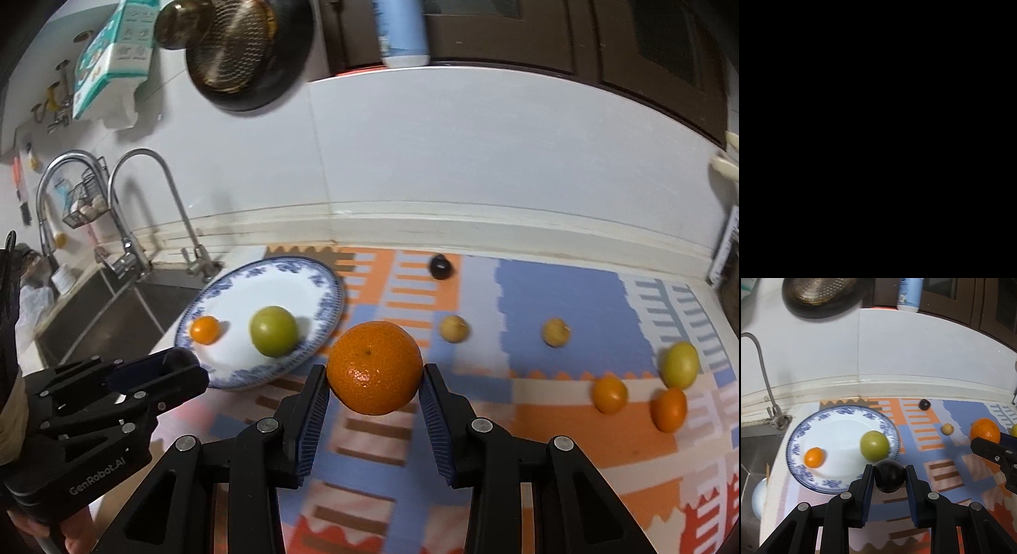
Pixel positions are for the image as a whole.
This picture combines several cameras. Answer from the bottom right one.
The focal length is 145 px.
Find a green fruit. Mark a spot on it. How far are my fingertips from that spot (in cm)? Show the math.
Where the fingertips would meet: at (889, 469), depth ~ 13.1 cm
Green fruit: at (874, 446), depth ~ 21.1 cm
Forward = object depth - fingertip depth = 21.1 - 13.1 = 8.0 cm
Right of the fingertips ~ -2.1 cm
Down from the fingertips ~ -1.4 cm
Total distance = sqrt(forward**2 + right**2 + down**2) = sqrt(8.0**2 + (-2.1)**2 + (-1.4)**2) = 8.4 cm
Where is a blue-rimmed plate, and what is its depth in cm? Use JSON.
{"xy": [797, 442], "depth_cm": 24.0}
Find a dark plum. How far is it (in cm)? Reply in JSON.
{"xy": [890, 476], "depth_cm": 10.4}
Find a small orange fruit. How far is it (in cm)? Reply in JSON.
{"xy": [814, 457], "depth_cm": 20.2}
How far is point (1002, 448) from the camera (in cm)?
10.6
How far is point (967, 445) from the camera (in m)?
0.281
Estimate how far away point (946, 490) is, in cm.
20.3
